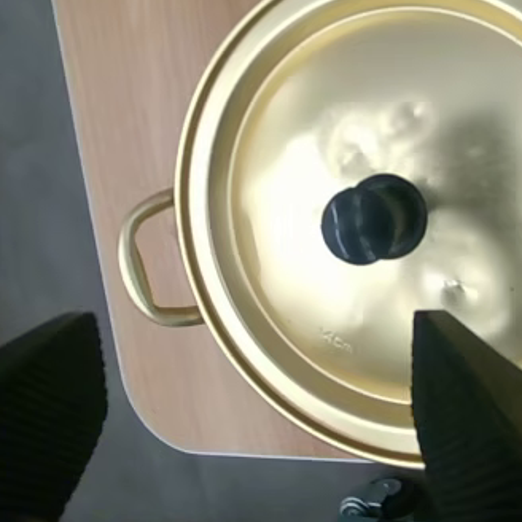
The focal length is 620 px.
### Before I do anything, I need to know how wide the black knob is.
3.2 centimeters

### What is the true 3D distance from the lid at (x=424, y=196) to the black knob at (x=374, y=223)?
3.0 centimeters

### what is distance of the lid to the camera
20.1 centimeters

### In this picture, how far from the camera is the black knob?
17.8 centimeters

